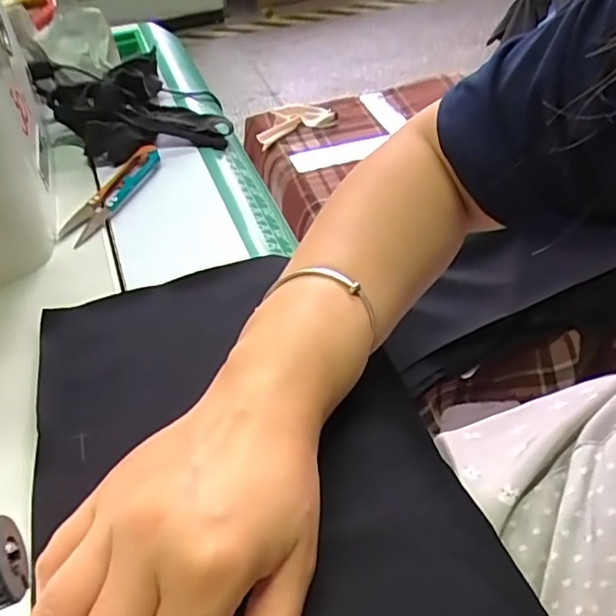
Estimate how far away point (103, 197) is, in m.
0.386
